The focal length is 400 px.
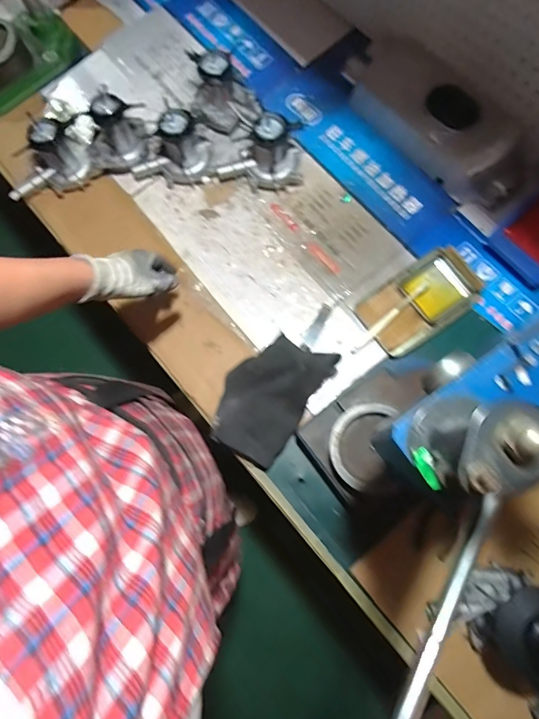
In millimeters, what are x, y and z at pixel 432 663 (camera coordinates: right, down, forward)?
(100, 188, 248)

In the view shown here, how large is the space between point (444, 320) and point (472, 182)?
0.256 meters

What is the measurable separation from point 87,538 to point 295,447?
48.1 centimetres

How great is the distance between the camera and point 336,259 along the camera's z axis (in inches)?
28.71

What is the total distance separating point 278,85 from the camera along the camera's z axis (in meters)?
0.817

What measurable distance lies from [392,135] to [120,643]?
2.779 ft

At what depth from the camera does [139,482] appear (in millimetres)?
252

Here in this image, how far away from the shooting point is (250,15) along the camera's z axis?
0.872 meters

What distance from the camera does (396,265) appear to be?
0.717 meters

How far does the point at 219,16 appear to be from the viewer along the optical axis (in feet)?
2.785

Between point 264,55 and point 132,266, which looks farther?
point 264,55

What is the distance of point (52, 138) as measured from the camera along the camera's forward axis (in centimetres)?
71.2

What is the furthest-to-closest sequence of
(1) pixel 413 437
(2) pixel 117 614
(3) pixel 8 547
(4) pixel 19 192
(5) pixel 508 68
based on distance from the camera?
(4) pixel 19 192 → (5) pixel 508 68 → (1) pixel 413 437 → (2) pixel 117 614 → (3) pixel 8 547

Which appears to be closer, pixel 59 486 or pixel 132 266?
pixel 59 486

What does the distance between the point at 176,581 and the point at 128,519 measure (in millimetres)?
48

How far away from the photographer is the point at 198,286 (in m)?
0.729

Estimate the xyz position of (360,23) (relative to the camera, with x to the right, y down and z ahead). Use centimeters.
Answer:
(17.7, -65.4, 78.3)

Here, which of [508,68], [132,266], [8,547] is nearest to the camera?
[8,547]

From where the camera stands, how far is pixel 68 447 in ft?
0.729

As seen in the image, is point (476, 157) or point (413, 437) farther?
point (476, 157)

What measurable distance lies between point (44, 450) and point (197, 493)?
20.5 centimetres

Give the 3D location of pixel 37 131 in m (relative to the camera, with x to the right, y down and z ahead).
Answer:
(-0.404, -0.398, 0.702)

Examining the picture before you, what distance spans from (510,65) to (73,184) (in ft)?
2.579
